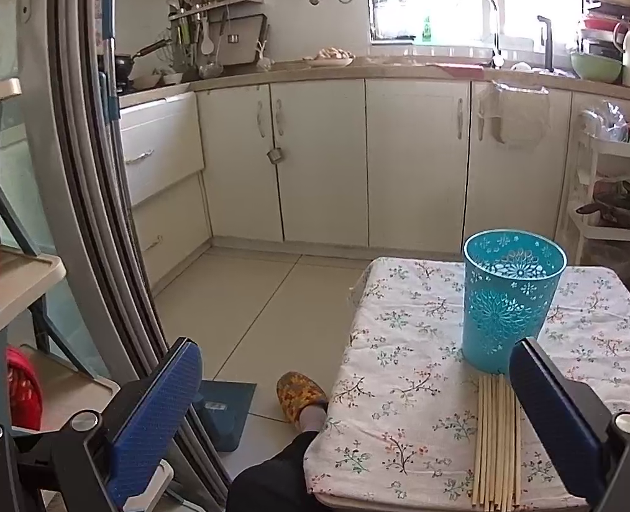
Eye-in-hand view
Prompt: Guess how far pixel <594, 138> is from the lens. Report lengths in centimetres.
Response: 86.0 centimetres

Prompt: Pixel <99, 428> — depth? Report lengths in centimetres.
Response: 7.0 centimetres

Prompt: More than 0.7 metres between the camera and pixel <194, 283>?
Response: Yes

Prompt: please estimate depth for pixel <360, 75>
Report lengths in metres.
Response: 1.225 metres

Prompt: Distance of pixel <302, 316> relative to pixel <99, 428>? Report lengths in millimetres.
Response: 1247 millimetres

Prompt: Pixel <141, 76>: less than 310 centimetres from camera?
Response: Yes

